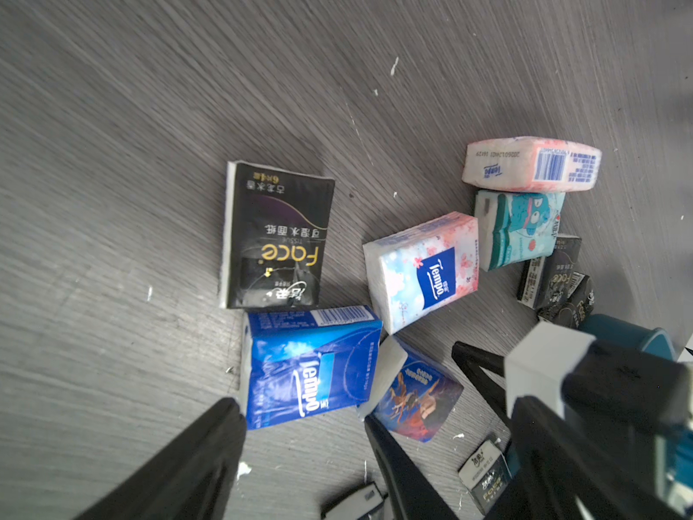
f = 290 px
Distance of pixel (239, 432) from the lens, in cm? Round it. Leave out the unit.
10
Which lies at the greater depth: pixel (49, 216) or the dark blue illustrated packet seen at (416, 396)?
dark blue illustrated packet seen at (416, 396)
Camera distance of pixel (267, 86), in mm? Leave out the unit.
138
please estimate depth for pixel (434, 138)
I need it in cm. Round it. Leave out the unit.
18
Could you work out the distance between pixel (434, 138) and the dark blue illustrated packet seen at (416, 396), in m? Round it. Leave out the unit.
0.16
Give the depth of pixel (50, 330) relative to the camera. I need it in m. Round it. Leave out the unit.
0.13
